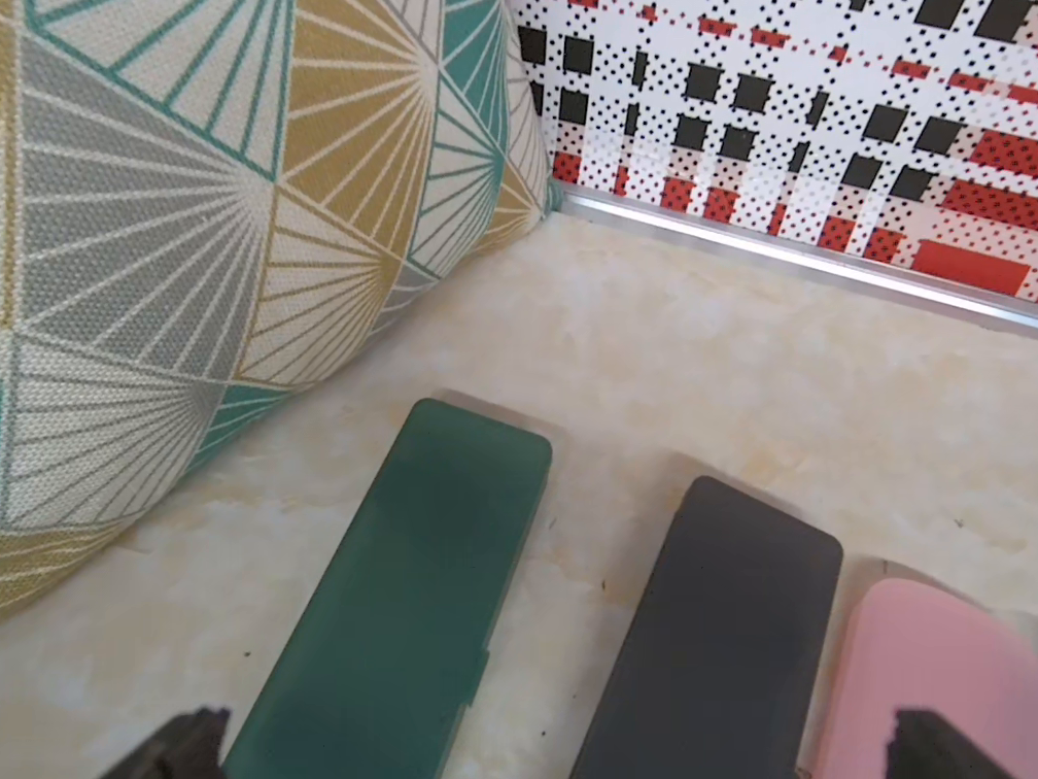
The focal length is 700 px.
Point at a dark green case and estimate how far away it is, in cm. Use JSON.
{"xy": [349, 730], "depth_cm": 24.0}
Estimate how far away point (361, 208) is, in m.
0.256
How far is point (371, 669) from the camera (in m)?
0.252
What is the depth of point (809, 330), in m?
0.392
